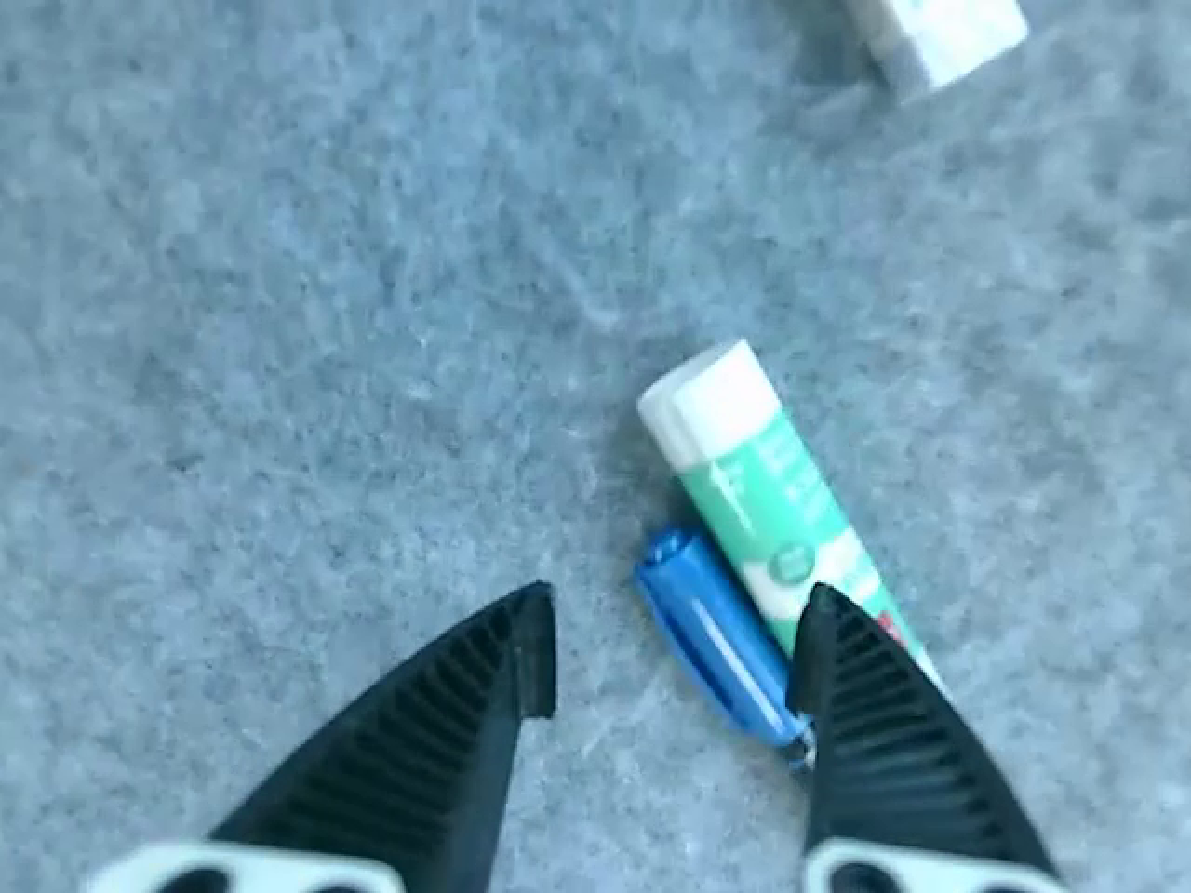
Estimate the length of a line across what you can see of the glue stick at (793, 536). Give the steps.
Physical size ≈ 1.9 cm
Opposite edges: (736, 569), (841, 509)
Size in pixels = √((841 − 736)² + (569 − 509)²) = 121 px
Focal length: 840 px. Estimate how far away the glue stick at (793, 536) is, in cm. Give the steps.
Depth = focal length × physical size ÷ size in pixels = 840 × 1.9 ÷ 121 = 13.2 cm
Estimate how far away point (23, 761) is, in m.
0.143
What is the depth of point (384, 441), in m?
0.137
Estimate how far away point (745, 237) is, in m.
0.134
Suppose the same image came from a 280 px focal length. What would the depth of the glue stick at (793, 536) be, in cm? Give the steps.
Depth = focal length × physical size ÷ size in pixels = 280 × 1.9 ÷ 121 = 4.4 cm
